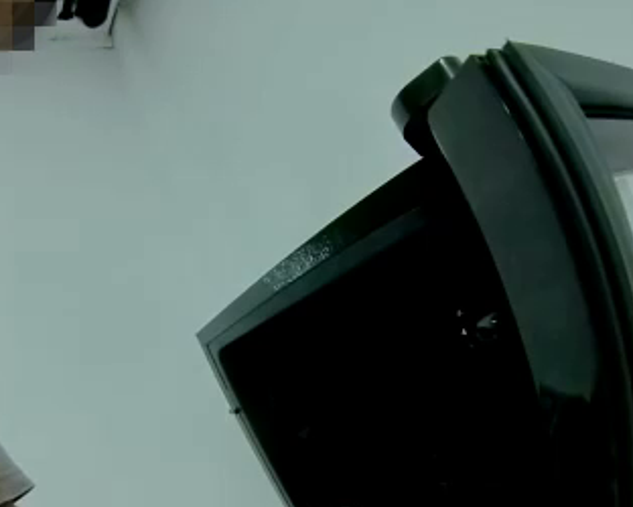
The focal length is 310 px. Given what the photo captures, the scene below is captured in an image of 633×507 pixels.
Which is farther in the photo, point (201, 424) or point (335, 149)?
point (201, 424)

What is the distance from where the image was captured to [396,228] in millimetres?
164

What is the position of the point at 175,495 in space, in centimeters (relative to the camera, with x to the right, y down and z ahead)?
(-42.4, 65.0, 64.8)

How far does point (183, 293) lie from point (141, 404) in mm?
368

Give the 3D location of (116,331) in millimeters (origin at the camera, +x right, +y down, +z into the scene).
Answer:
(-586, 194, 799)

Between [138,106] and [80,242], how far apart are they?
0.687 m

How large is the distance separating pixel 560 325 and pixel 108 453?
98.2cm

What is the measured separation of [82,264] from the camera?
83.4 cm

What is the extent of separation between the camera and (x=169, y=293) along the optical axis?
0.932 metres

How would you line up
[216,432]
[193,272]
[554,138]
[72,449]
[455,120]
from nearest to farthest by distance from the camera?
[554,138] → [455,120] → [72,449] → [216,432] → [193,272]

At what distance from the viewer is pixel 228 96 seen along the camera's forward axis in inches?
34.30

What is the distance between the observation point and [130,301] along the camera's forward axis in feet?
2.824

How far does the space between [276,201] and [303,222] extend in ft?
0.328

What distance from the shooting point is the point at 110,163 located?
3.376 feet

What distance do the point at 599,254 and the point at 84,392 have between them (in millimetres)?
1005

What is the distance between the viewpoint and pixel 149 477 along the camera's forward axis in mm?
643

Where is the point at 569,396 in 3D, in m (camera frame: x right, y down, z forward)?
(0.102, 0.051, 0.090)

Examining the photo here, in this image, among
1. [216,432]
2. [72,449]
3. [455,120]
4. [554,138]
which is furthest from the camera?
[216,432]

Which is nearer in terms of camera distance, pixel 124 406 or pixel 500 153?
pixel 500 153

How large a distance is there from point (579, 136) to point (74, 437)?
3.357 feet

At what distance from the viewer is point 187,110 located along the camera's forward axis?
100.8 cm

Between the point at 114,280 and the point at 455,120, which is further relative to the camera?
the point at 114,280

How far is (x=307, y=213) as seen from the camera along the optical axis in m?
0.732
